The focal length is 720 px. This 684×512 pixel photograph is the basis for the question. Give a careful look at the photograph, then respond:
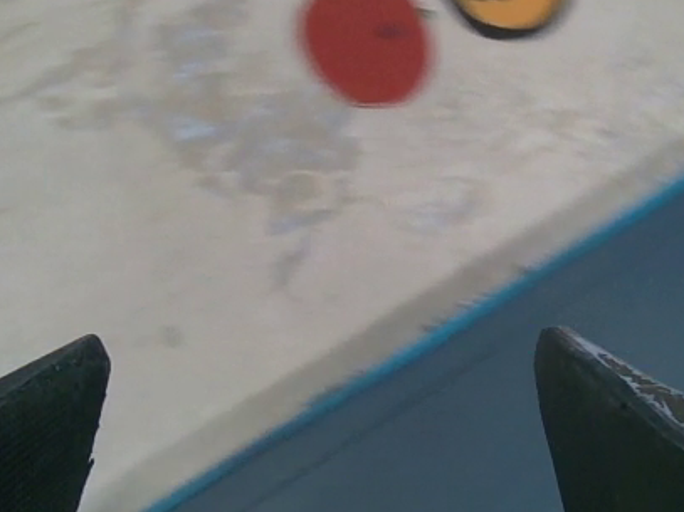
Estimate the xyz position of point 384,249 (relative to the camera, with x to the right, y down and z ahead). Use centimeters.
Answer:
(2.2, -0.4, 37.1)

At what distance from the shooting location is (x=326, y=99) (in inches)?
15.45

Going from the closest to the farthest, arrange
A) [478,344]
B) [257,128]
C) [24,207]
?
[478,344] < [24,207] < [257,128]

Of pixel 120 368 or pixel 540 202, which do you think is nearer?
pixel 120 368

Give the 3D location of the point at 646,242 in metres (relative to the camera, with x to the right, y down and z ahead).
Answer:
(0.147, -0.007, 0.344)

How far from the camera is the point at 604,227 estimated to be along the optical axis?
0.346 metres

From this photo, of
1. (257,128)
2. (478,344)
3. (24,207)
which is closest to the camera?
(478,344)

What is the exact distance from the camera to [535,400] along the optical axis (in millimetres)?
314

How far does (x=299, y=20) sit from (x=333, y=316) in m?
0.170

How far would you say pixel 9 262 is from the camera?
344 mm

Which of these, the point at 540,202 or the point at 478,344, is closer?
the point at 478,344

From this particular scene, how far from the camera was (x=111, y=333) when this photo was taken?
0.341 metres

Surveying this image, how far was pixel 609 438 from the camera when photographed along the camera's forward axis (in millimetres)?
105

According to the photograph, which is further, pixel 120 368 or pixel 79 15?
pixel 79 15

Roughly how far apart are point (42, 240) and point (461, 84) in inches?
9.34

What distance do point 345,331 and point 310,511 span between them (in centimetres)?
9.3

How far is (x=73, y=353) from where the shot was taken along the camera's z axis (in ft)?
0.437

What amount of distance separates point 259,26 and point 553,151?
0.590 ft

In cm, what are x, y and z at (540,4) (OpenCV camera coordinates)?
(12.1, -15.4, 43.0)

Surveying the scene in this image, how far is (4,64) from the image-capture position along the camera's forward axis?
373mm

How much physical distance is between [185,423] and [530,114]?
249mm

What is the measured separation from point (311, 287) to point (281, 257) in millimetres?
21

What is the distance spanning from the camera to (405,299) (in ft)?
1.197
